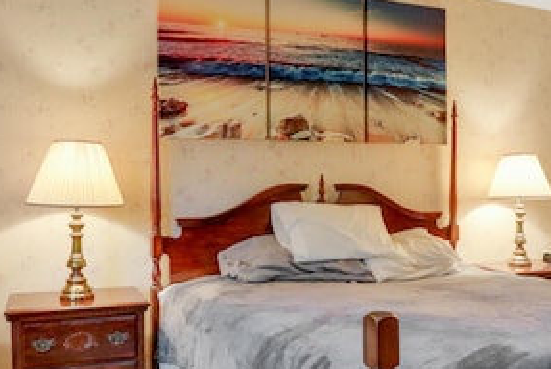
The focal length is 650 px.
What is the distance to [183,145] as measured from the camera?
367cm

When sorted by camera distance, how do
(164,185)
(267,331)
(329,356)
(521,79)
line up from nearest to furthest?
(329,356) → (267,331) → (164,185) → (521,79)

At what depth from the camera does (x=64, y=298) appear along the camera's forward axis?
314 cm

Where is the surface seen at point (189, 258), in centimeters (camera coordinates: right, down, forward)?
(-46, 40, 358)

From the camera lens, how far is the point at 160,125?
358 cm

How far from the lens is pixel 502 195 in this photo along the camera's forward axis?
13.7 feet

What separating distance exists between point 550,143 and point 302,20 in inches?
87.1

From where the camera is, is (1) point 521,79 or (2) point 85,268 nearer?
(2) point 85,268

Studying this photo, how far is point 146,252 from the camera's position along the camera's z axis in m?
3.61

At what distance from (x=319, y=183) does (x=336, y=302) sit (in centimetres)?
142

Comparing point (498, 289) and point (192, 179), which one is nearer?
point (498, 289)

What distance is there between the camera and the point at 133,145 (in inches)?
140

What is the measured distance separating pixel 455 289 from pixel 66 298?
5.99 ft

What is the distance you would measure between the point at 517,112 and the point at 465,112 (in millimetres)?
492

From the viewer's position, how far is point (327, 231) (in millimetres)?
3481

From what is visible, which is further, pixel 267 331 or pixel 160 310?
pixel 160 310

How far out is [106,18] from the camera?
3515 mm

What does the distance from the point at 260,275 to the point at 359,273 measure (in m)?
0.51

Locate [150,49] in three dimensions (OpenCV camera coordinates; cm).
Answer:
(-67, -74, 359)

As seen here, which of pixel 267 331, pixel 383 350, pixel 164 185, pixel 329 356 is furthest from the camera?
pixel 164 185

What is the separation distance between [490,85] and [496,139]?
0.39 metres

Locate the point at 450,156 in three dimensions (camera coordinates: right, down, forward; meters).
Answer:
(1.20, -0.19, 4.39)

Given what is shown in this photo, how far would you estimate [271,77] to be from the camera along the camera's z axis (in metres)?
3.81
